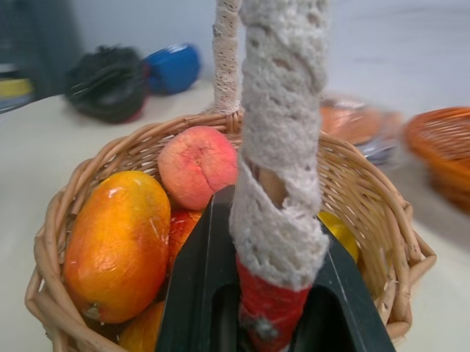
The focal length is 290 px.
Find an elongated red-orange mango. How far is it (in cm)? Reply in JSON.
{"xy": [117, 245], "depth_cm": 15.3}
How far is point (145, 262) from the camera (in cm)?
15.9
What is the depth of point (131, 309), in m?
0.155
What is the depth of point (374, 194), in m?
0.205
